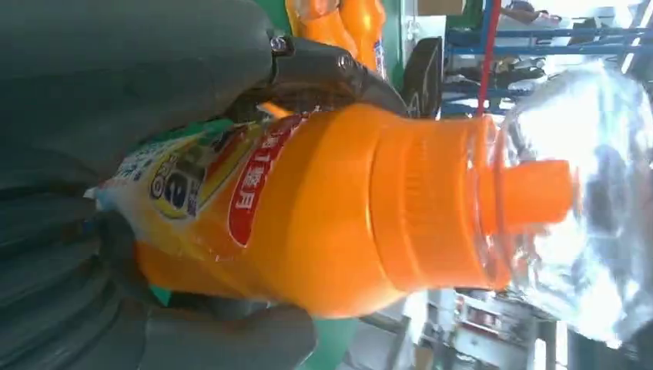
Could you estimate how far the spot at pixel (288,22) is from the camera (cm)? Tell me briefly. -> It's roughly 40.4cm from the lens.
